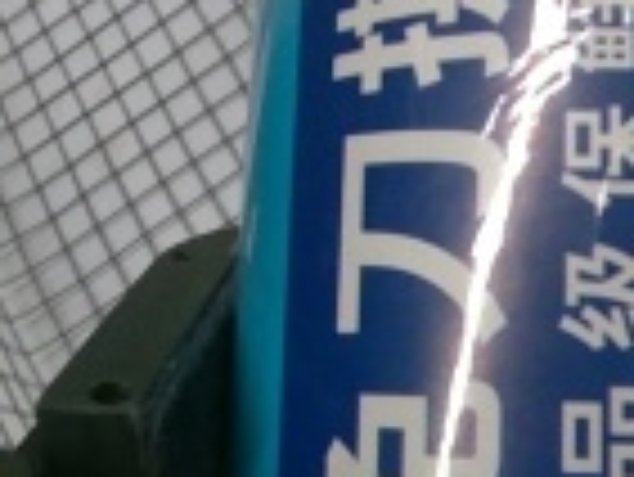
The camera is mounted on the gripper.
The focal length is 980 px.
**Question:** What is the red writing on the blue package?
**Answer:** The large writing on the blue package is white, not red.

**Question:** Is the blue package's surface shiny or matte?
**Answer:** Shiny, with a bright glare

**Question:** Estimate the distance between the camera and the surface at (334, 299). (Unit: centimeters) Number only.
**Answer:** 7.1

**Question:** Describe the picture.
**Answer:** A close-up shows a shiny blue package with large white Chinese characters turned sideways, next to a dark gripper-like part and a pale surface with a dark grid pattern.

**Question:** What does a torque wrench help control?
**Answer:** How tightly a fastener is turned

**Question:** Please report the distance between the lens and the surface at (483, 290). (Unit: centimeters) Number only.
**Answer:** 6.5

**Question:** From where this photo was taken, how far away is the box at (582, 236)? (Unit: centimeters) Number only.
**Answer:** 6.4

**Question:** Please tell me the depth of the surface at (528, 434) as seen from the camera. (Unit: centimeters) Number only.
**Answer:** 6.3

